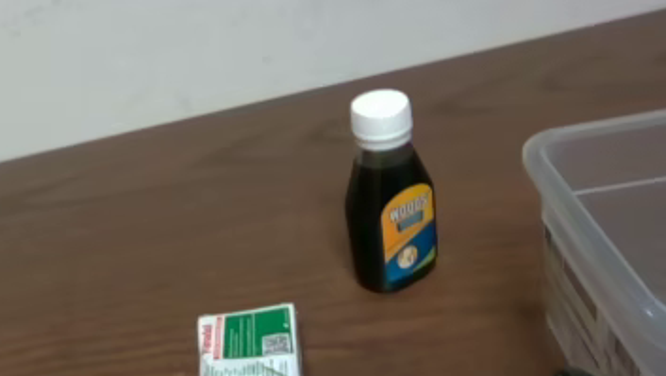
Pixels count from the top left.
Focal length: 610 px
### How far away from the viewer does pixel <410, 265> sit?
351 mm

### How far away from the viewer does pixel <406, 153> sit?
323 mm

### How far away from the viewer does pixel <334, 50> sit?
604 mm

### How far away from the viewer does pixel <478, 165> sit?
460 mm

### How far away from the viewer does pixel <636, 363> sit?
208 mm

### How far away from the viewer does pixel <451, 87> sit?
577 mm

